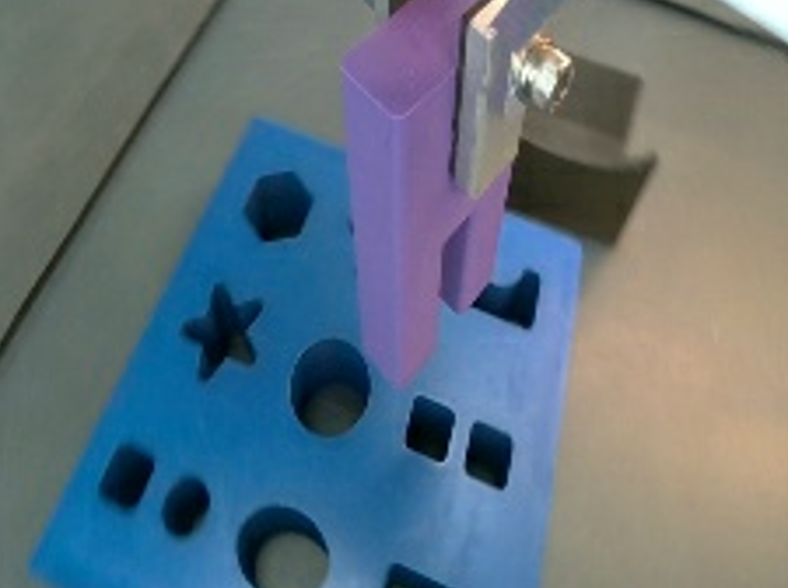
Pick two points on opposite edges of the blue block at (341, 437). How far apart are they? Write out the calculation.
True span ≈ 22.6 cm
Edge pixels: (133, 358), (549, 516)
Apparent span = √((549 − 133)² + (516 − 358)²) = 445 px
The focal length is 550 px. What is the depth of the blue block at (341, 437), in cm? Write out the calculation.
Depth = focal length × true span / apparent span = 550 × 22.6 / 445 = 27.9 cm
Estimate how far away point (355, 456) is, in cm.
28.0
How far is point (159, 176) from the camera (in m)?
0.405
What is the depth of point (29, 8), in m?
0.344
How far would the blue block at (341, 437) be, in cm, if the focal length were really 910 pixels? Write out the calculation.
Depth = focal length × true span / apparent span = 910 × 22.6 / 445 = 46.2 cm
